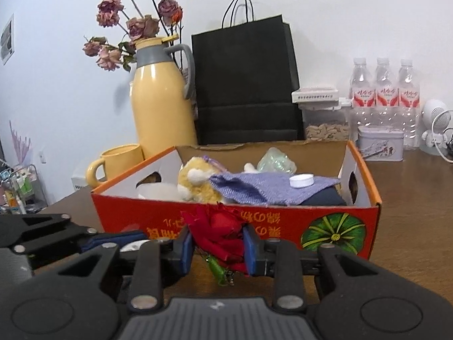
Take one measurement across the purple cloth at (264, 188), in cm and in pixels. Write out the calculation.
Real size ≈ 12.1 cm
Edges: (214, 188), (324, 188)
Size in the image = 324 - 214 = 110 px
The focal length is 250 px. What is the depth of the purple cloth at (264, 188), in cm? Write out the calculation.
Distance from the camera = focal length · real size / size in the image = 250 · 12.1 / 110 = 27.5 cm
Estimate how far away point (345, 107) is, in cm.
45.2
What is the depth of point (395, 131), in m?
0.42
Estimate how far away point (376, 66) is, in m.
0.49
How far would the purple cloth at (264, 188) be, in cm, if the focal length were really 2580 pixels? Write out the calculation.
Distance from the camera = focal length · real size / size in the image = 2580 · 12.1 / 110 = 283.8 cm
